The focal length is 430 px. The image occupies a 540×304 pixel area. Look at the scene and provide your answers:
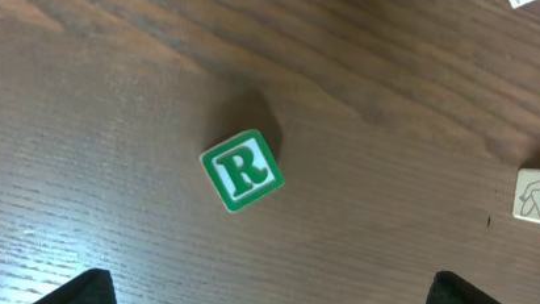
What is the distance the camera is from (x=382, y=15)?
0.239m

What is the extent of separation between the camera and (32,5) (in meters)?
0.205

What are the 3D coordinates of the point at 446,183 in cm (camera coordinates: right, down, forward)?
(10.2, 1.8, 24.7)

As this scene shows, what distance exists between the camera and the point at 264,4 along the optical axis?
0.226 m

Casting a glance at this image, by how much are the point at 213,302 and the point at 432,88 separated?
0.556 ft

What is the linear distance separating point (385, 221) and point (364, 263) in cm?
2.6

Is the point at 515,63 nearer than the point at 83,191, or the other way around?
the point at 83,191

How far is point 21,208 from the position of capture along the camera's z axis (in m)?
0.206

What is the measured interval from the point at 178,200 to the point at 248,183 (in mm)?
46

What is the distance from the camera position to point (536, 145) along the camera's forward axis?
25.8 centimetres

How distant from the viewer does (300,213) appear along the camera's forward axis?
23.2 cm

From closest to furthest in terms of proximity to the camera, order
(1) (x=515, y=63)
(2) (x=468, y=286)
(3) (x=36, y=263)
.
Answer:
(2) (x=468, y=286) → (3) (x=36, y=263) → (1) (x=515, y=63)

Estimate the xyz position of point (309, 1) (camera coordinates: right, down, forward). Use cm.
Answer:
(2.1, -8.2, 23.1)

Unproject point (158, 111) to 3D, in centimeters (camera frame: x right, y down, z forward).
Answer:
(-5.7, -2.1, 21.7)

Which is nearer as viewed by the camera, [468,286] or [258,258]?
[468,286]

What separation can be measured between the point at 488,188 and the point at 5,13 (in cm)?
27.6

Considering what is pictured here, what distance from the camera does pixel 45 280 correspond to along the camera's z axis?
0.208m

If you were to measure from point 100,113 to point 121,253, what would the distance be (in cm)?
7.1

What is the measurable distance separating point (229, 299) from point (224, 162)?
0.259ft

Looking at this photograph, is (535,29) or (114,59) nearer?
(114,59)

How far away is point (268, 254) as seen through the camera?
0.750ft

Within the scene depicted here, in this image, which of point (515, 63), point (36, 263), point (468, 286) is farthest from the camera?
point (515, 63)

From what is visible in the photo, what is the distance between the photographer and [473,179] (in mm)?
250
